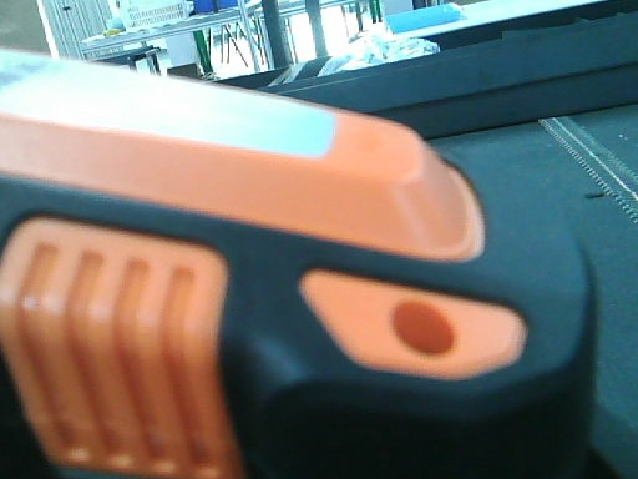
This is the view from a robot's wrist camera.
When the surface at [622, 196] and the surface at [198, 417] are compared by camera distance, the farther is the surface at [622, 196].
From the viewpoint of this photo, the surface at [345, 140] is 8.0 cm away.
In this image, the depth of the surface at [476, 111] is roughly 65.8 cm.
